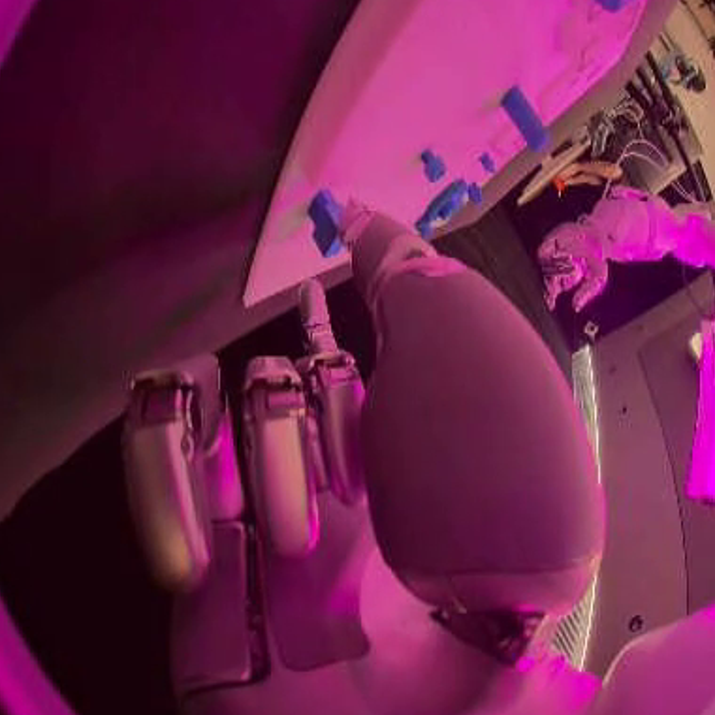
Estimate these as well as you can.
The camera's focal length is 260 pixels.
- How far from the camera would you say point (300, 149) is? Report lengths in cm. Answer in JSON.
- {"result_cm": 9.7}
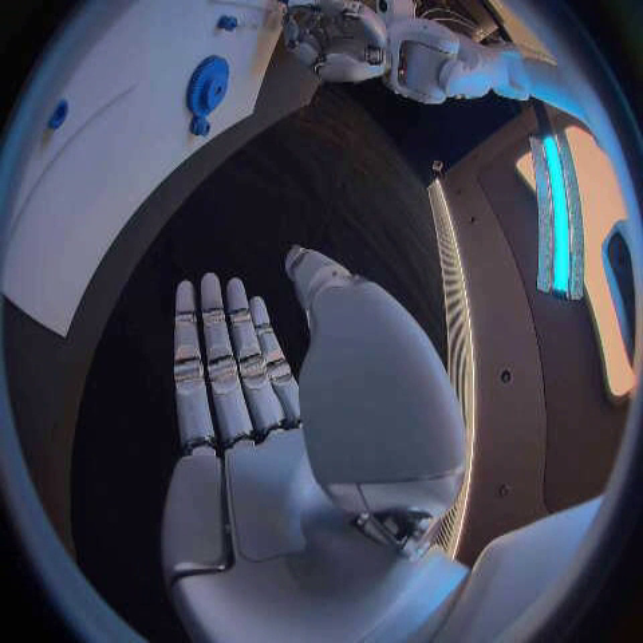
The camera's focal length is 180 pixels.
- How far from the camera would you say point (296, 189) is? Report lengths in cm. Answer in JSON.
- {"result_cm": 81.2}
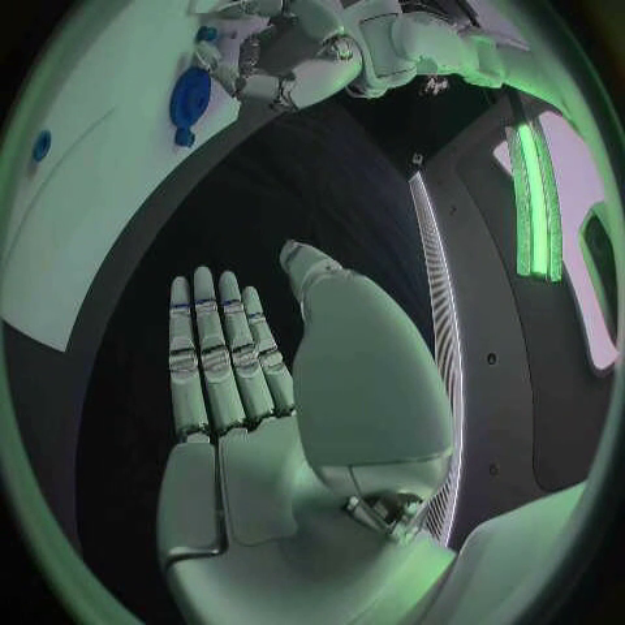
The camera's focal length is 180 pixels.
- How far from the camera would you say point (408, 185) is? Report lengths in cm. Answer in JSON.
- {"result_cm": 200.3}
